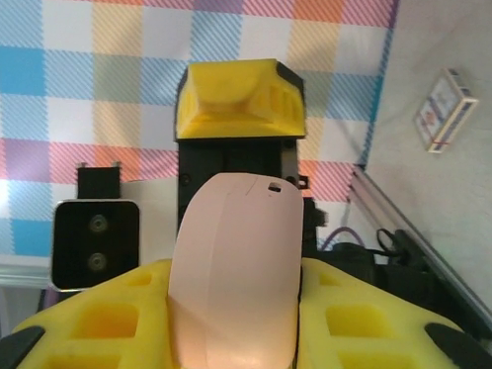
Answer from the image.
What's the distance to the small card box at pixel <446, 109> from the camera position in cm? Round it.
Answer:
The distance between the lens and the small card box at pixel <446, 109> is 45 centimetres.
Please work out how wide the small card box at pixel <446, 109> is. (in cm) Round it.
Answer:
From the image, the width of the small card box at pixel <446, 109> is estimated at 6 centimetres.
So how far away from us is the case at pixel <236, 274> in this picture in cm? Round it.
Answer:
The z-distance from the camera to the case at pixel <236, 274> is 8 centimetres.
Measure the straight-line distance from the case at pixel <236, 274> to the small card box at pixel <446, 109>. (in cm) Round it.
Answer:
The Euclidean distance from the case at pixel <236, 274> to the small card box at pixel <446, 109> measures 45 centimetres.
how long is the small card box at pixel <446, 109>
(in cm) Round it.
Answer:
From one end to the other, the small card box at pixel <446, 109> is roughly 9 centimetres.
